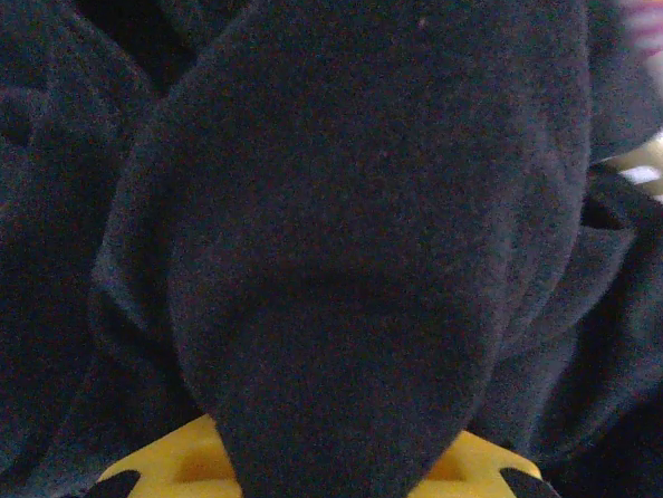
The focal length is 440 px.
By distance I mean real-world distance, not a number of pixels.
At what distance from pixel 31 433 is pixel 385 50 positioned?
113mm

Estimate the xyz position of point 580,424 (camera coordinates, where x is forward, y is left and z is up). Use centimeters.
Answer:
(14.0, -7.9, -5.6)

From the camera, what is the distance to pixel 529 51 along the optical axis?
63 millimetres

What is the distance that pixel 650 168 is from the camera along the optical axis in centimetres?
14.4

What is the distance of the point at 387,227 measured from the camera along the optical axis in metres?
0.054

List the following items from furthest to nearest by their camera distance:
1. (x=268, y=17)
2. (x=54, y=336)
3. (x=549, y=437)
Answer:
(x=549, y=437) > (x=54, y=336) > (x=268, y=17)

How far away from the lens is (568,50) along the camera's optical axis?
0.223 ft

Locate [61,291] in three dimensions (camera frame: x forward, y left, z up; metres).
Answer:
(0.101, 0.064, -0.010)

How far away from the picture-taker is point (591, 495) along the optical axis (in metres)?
0.160

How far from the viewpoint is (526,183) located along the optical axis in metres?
0.064

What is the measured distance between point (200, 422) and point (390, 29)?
68 mm

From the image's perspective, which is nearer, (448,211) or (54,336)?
(448,211)

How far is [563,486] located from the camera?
164mm

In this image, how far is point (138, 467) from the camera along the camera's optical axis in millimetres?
62

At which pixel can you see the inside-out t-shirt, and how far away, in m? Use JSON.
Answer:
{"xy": [355, 266], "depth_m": 0.054}

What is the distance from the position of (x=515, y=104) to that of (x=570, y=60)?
0.017 metres

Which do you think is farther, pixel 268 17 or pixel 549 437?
pixel 549 437

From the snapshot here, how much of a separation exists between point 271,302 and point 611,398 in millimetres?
128
